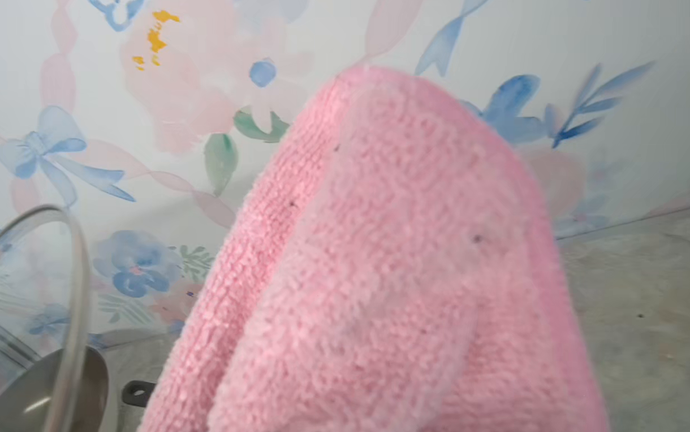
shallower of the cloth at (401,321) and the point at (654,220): cloth at (401,321)
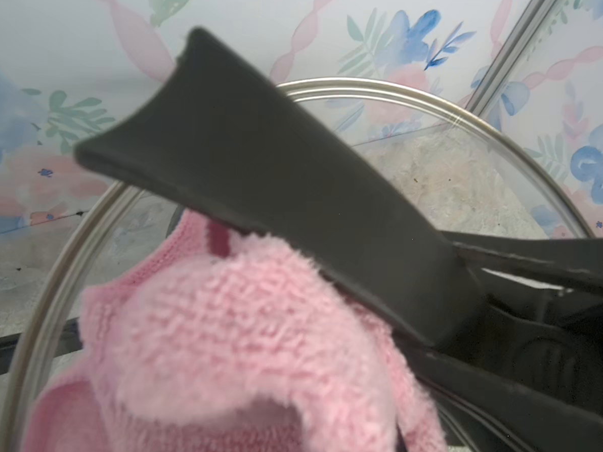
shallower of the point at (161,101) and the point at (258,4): point at (161,101)
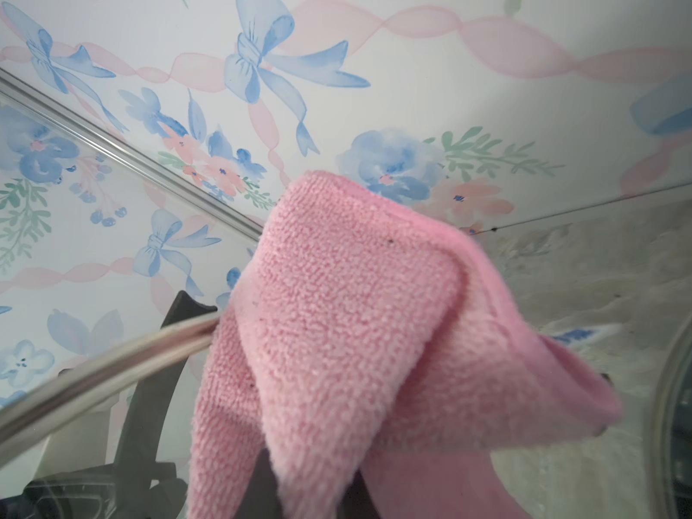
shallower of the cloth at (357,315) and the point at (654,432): cloth at (357,315)
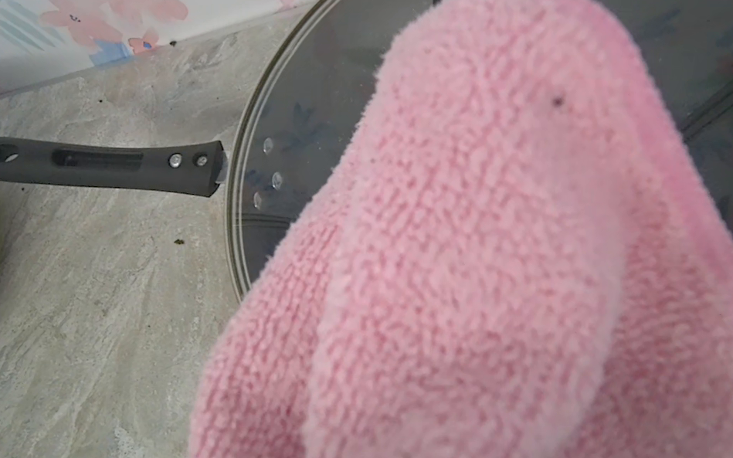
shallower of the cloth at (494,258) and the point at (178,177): cloth at (494,258)
